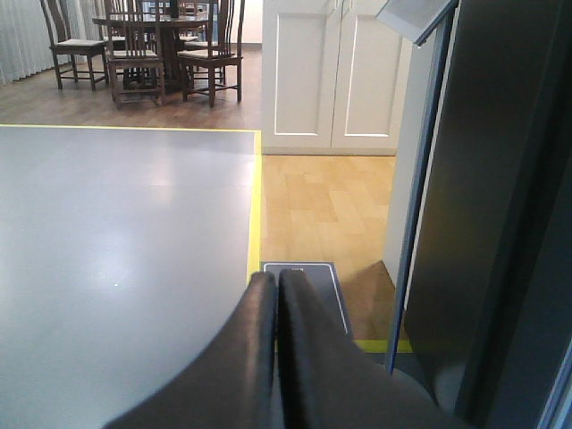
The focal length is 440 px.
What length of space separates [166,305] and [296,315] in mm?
1523

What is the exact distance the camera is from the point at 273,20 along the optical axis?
2.792 meters

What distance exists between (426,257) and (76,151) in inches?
96.51

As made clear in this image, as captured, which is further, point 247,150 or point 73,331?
point 247,150

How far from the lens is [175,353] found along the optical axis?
1.332 meters

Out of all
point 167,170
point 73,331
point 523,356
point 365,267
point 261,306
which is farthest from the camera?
point 167,170

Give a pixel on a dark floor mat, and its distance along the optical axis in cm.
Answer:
(325, 282), 166.1 cm

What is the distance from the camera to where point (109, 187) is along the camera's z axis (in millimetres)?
2413

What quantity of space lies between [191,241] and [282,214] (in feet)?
1.762

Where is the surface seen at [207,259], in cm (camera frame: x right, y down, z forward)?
(-26.5, 25.4, 178.2)

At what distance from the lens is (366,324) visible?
4.921 feet

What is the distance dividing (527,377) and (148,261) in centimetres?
159.3

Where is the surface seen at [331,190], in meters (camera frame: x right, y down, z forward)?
(0.334, -0.036, 2.541)

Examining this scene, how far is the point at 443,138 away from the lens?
115.4cm

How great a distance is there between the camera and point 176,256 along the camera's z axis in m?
1.802

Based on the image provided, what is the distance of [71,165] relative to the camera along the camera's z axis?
2695mm

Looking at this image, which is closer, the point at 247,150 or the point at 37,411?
the point at 37,411

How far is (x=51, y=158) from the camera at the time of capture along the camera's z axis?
9.238 ft
